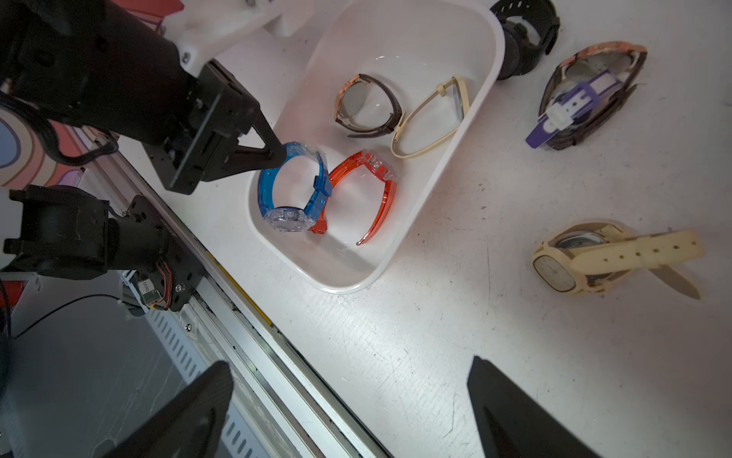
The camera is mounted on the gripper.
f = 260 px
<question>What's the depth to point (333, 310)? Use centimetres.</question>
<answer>The depth is 27.3 centimeters.</answer>
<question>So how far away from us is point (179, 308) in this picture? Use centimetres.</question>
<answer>Looks like 34.2 centimeters.</answer>
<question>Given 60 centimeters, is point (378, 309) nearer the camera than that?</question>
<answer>yes</answer>
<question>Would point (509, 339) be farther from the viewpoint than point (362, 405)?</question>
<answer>no</answer>
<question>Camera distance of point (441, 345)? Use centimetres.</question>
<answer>Maybe 23.2 centimeters.</answer>
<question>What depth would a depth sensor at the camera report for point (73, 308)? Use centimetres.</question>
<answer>43.2 centimeters, roughly.</answer>
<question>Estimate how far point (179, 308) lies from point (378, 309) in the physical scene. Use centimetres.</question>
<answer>They're about 27.2 centimeters apart.</answer>
